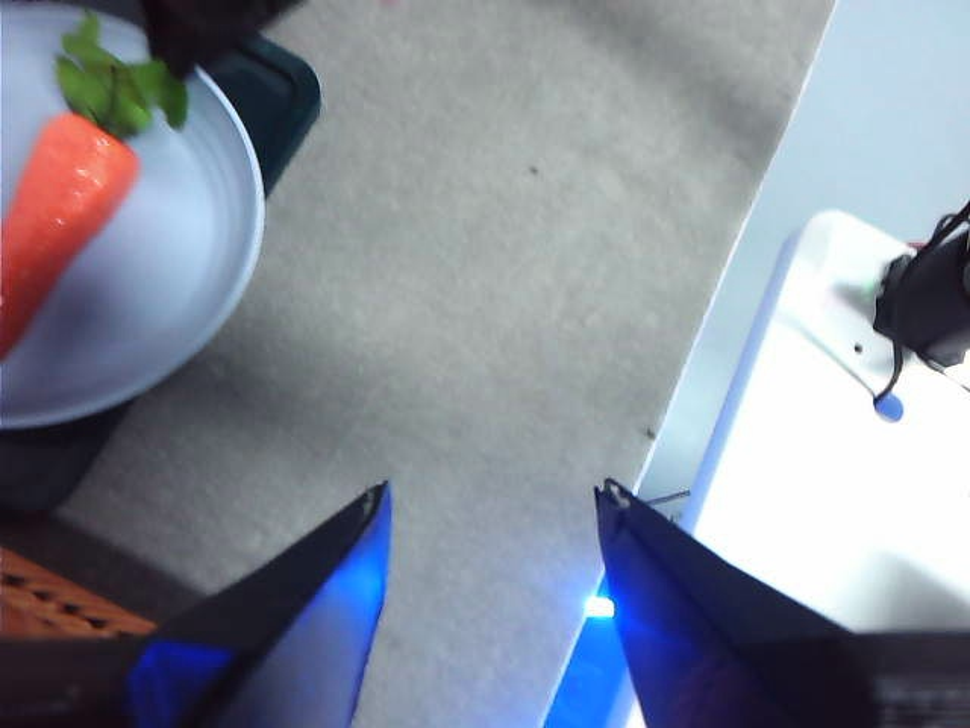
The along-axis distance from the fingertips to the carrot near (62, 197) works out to 7.4 inches.
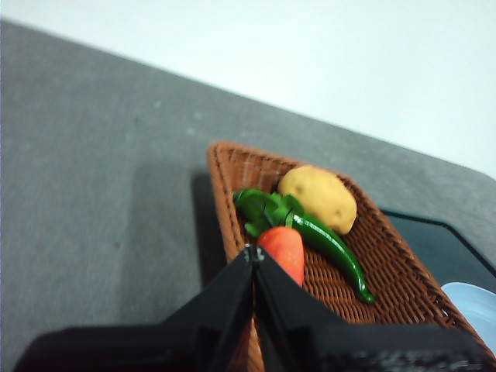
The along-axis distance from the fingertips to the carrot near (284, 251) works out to 5.0 inches.
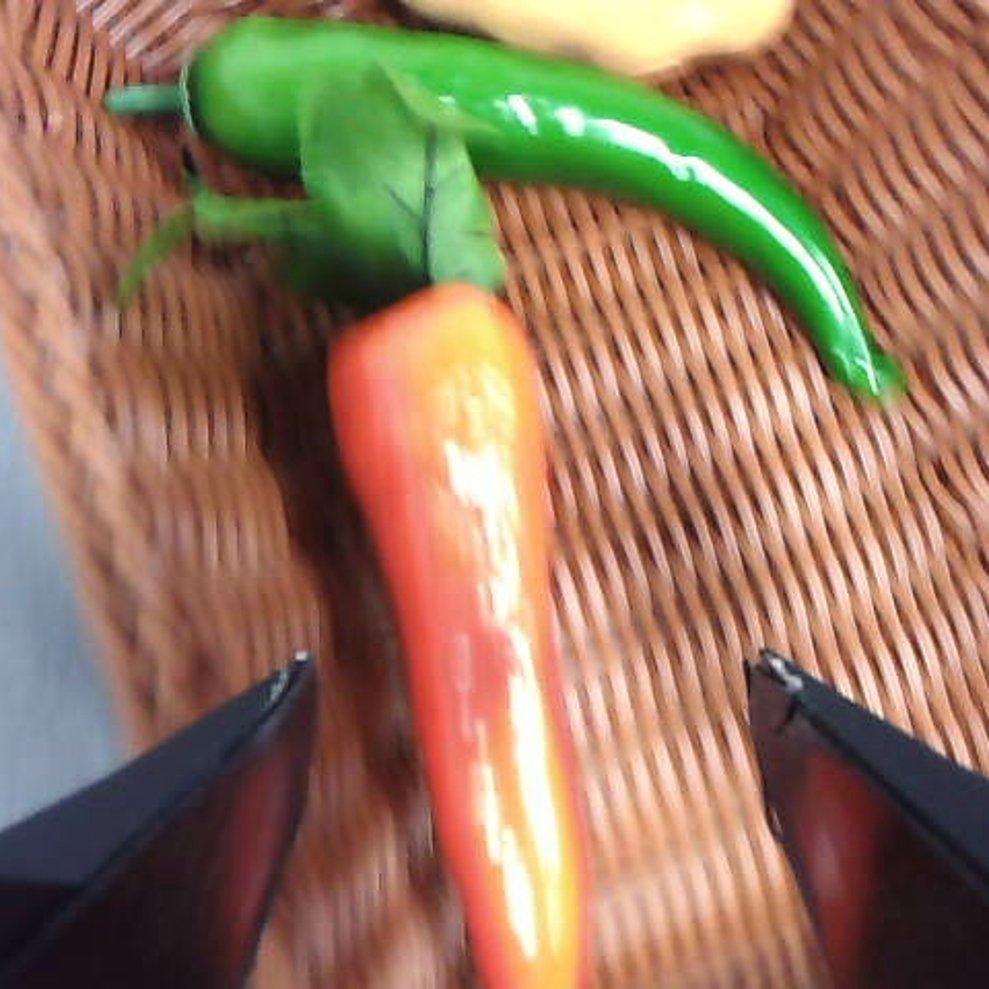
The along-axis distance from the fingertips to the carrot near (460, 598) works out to 1.4 inches.
